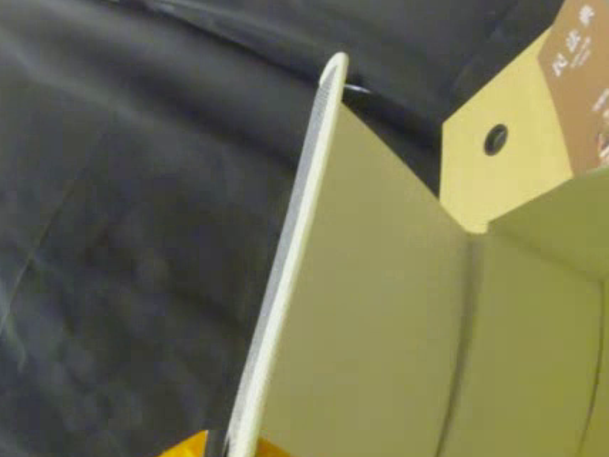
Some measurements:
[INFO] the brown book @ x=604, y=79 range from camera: 39.0 cm
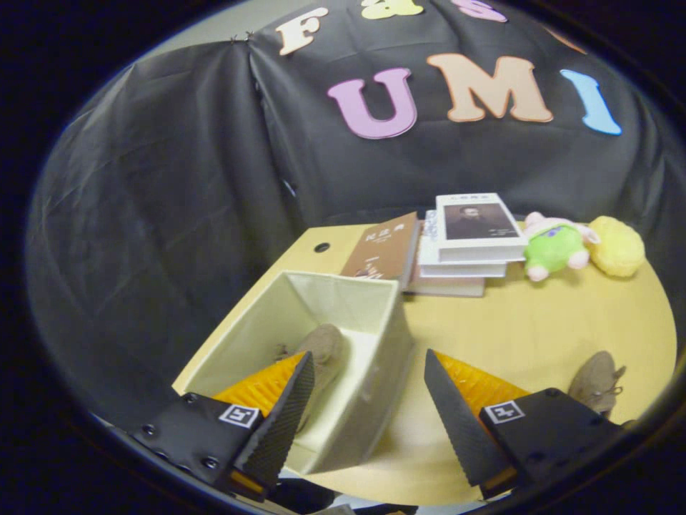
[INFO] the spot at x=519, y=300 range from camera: 34.7 cm
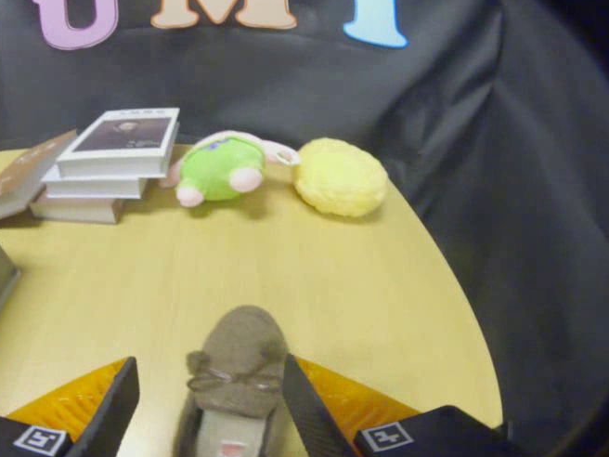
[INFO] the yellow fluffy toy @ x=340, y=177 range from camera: 49.6 cm
